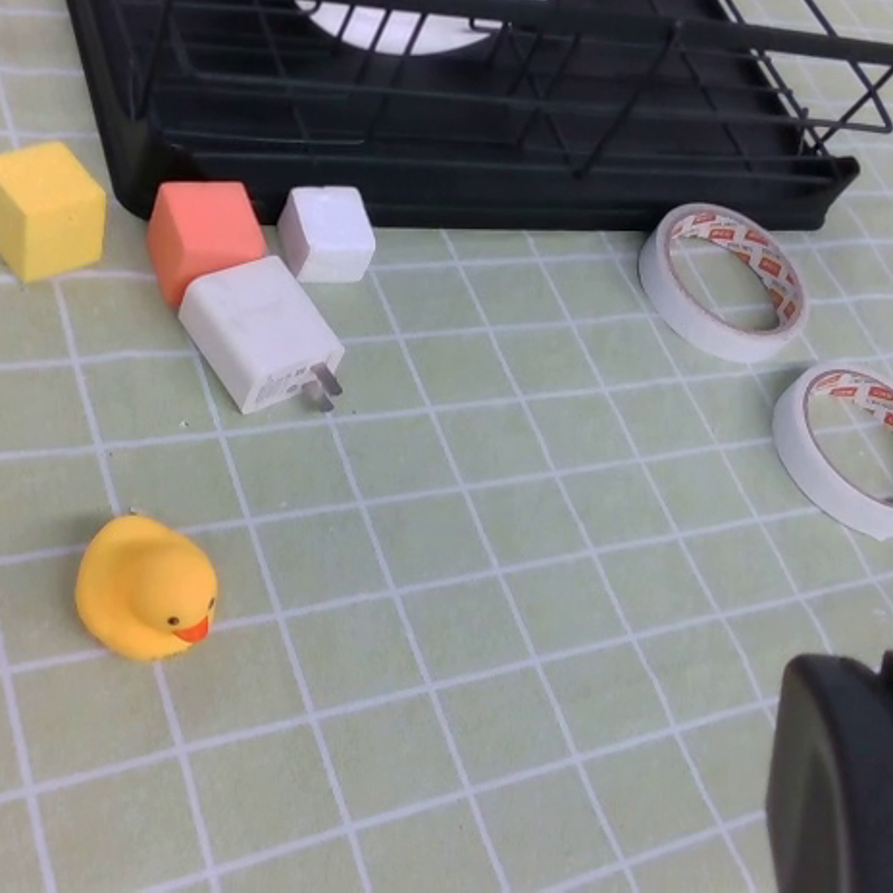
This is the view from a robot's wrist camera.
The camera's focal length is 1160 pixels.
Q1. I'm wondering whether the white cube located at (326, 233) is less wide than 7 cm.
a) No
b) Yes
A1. b)

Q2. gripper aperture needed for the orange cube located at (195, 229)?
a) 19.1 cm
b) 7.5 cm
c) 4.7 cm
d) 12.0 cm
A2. c)

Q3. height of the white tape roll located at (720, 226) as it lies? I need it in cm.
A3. 1.8 cm

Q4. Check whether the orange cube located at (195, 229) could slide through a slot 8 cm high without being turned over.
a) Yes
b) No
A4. a)

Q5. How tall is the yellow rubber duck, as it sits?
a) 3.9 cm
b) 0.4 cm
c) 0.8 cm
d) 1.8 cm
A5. a)

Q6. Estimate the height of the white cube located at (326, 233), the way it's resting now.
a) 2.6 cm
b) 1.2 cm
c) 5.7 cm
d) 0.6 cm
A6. a)

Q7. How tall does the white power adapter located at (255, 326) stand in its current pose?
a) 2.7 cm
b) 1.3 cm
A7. a)

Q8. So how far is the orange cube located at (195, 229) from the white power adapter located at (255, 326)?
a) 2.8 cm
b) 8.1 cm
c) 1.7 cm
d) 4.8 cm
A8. d)

